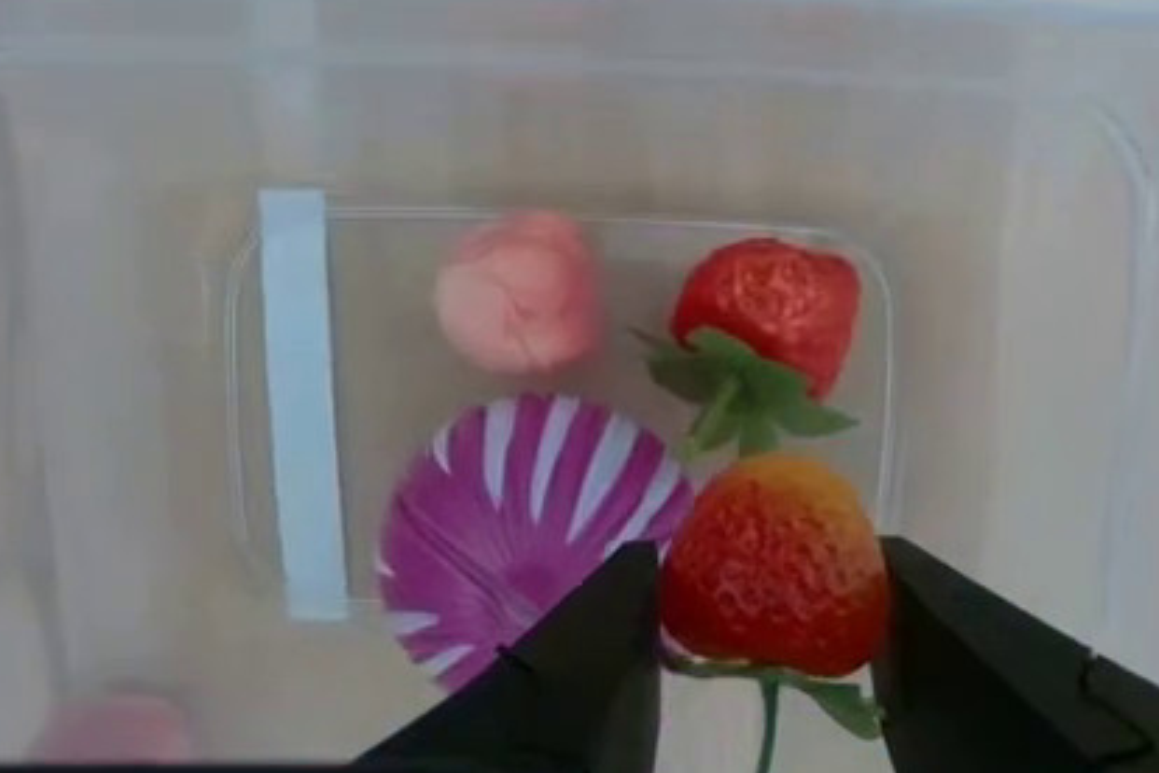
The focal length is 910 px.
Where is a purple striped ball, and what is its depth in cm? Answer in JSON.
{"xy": [544, 483], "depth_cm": 13.7}
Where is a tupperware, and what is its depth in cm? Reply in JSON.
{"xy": [1023, 113], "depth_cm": 17.4}
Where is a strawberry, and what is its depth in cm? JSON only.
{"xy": [748, 359], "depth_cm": 14.8}
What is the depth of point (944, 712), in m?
0.079
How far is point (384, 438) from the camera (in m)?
0.175
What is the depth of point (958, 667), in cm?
7.6
